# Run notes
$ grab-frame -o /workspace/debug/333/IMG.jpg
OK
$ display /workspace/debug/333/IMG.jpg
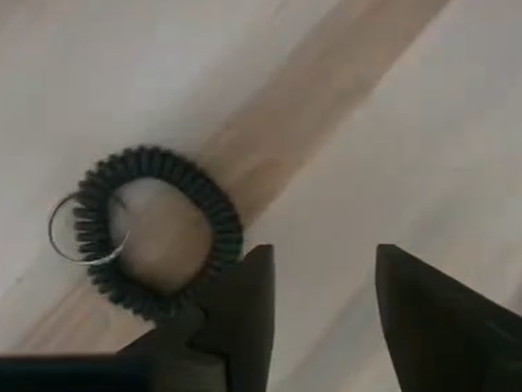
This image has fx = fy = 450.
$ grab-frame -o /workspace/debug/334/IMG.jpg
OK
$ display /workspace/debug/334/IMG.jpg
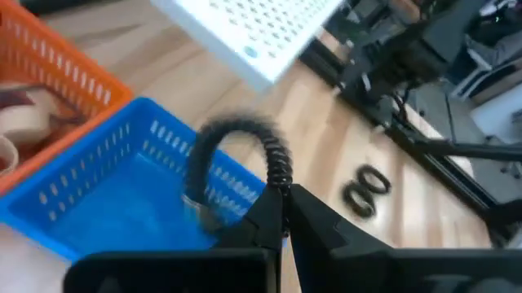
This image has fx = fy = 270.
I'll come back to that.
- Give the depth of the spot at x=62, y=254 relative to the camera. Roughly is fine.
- Approx. 132 mm
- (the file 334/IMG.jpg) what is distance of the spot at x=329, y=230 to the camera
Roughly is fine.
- Approx. 67 mm
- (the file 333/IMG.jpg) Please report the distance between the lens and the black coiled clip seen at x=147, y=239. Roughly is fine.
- Approx. 144 mm
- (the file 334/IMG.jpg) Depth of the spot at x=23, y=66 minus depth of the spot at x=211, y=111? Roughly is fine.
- Approx. -95 mm
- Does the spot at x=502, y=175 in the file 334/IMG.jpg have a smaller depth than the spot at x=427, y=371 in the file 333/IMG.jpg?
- No
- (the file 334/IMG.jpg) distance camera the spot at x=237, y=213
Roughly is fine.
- Approx. 247 mm
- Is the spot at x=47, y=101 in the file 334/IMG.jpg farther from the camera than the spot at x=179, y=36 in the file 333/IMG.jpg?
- Yes
